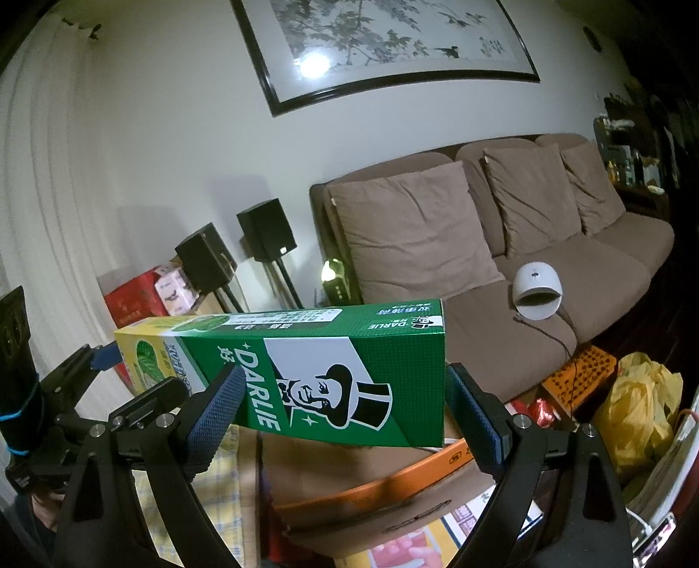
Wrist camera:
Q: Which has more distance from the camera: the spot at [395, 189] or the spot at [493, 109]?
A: the spot at [493, 109]
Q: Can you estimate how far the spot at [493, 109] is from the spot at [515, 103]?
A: 20.9cm
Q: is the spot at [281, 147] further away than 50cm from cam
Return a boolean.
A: true
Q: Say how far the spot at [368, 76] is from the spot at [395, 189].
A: 61.7cm
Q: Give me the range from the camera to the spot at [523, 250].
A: 95.3cm
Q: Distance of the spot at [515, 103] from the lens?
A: 107.7cm
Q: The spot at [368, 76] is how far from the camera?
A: 96.9cm
